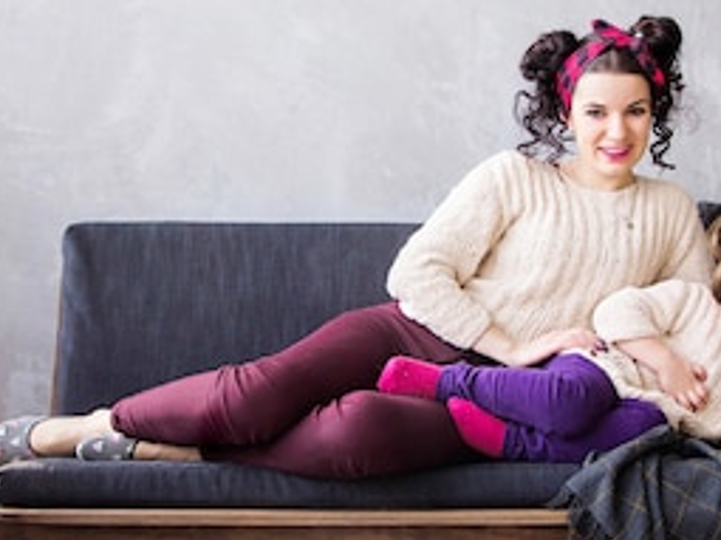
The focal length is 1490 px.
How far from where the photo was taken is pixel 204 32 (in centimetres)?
376

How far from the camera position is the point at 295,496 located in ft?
8.82

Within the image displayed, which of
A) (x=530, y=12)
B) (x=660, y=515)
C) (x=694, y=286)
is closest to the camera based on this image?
(x=660, y=515)

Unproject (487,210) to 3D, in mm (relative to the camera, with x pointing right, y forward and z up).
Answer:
(270, 3148, 125)

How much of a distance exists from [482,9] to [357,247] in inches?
27.8

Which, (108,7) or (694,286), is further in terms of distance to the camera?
(108,7)

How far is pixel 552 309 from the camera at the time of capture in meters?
3.11

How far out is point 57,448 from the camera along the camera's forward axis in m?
2.90

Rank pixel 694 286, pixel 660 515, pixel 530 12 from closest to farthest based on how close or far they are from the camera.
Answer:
1. pixel 660 515
2. pixel 694 286
3. pixel 530 12

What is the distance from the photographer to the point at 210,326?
11.2 feet

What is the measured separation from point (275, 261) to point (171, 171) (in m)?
0.48

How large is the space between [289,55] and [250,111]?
0.17 metres

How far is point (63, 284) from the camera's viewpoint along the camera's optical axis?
346 cm

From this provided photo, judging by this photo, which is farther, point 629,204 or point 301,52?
point 301,52

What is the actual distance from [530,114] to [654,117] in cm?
28

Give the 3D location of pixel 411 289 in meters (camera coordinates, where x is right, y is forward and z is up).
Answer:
(0.11, 3.09, -0.04)

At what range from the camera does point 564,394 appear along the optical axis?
274cm

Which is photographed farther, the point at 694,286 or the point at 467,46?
the point at 467,46

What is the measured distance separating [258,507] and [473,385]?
47 centimetres

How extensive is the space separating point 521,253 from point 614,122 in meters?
0.33

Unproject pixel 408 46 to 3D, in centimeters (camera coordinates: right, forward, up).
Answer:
(12, 372, 55)

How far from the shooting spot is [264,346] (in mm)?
3413

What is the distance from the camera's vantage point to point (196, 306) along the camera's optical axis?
3.43 meters
